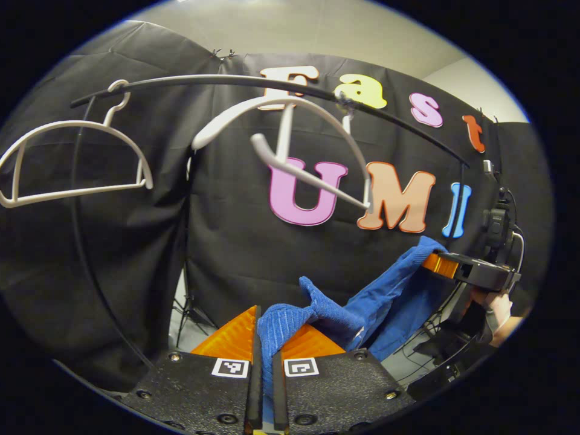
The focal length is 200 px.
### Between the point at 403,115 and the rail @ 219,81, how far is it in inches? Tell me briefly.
Approximately 31.6 in.

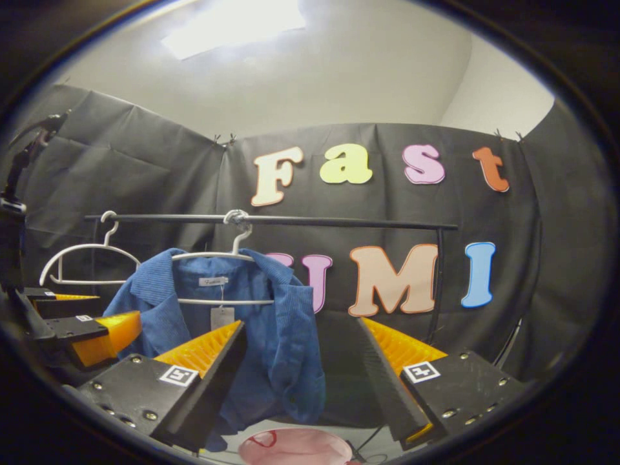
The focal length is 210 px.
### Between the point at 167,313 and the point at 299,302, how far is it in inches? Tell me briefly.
Approximately 9.1 in.

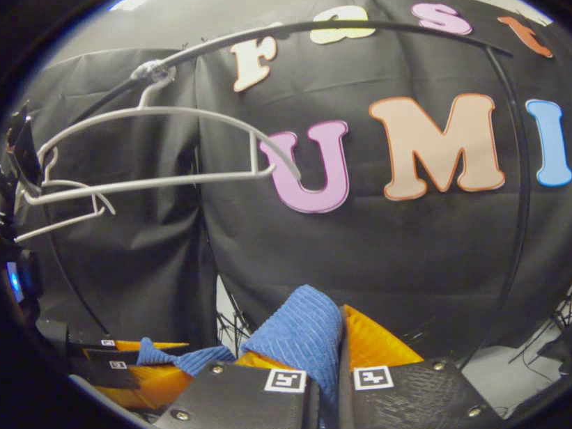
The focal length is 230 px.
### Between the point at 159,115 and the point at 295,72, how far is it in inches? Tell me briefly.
Approximately 22.1 in.

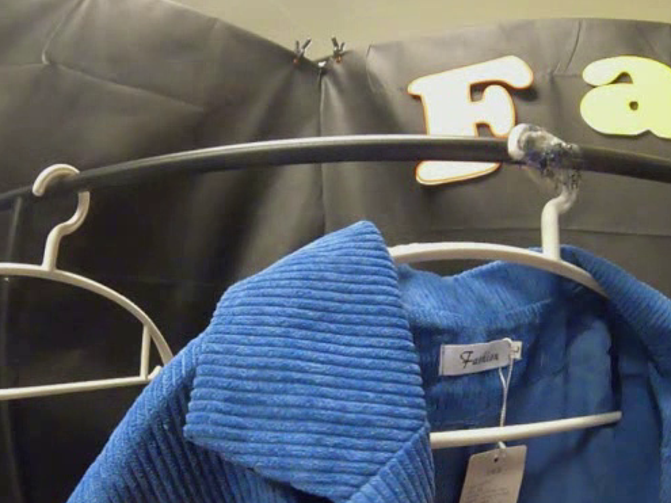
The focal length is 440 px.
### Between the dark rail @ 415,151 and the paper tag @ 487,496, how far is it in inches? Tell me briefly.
Approximately 8.4 in.

